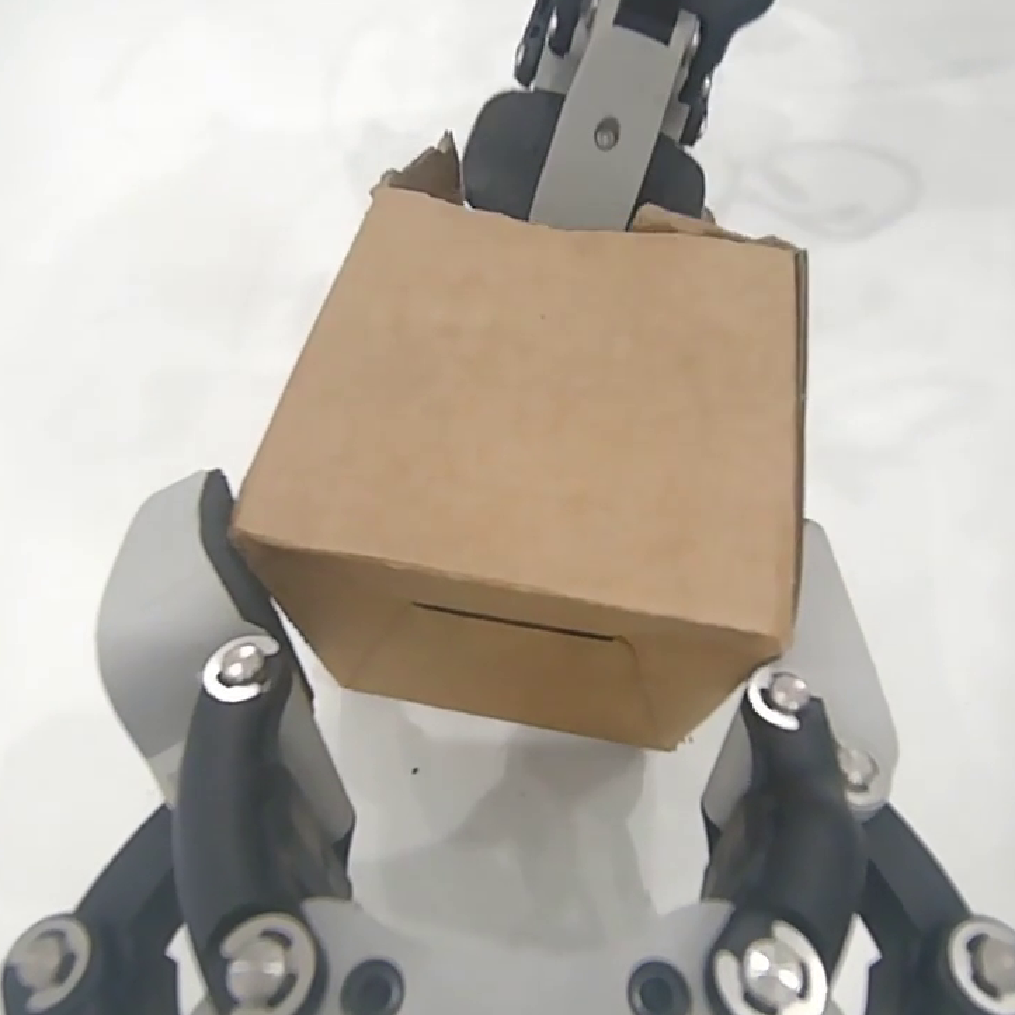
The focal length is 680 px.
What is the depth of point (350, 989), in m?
0.057
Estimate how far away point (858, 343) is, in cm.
22.2
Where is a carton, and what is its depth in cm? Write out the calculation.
Pixel: (539, 447)
Edges: (271, 419), (802, 515)
Span in pixels = sqrt((802 - 271)^2 + (515 - 419)^2) = 540 px
Actual span ≈ 7.6 cm
Depth = focal length * actual span / span in pixels = 680 * 7.6 / 540 = 9.6 cm
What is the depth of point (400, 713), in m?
0.161
